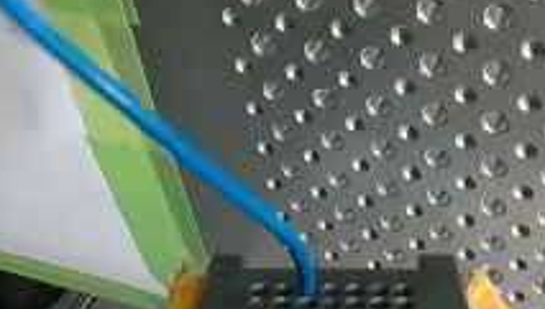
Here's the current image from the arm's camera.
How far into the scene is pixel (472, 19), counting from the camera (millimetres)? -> About 224 millimetres
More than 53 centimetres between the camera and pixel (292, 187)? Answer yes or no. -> No
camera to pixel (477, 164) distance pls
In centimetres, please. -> About 26.2 centimetres
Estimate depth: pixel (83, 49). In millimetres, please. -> About 309 millimetres
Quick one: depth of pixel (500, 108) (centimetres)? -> About 24.2 centimetres
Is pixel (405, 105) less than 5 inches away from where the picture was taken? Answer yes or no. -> No
